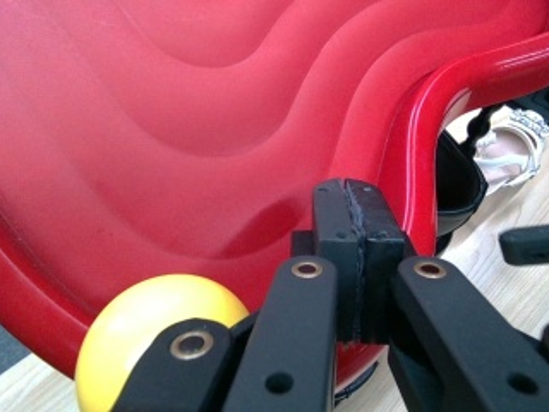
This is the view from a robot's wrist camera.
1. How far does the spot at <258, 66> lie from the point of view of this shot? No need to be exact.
roughly 6in
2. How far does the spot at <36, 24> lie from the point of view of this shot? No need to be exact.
roughly 5in
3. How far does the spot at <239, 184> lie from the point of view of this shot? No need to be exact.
roughly 6in
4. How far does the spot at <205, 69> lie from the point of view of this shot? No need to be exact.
roughly 5in
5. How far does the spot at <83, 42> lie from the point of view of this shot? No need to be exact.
roughly 5in
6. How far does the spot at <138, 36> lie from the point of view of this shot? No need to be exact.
roughly 5in
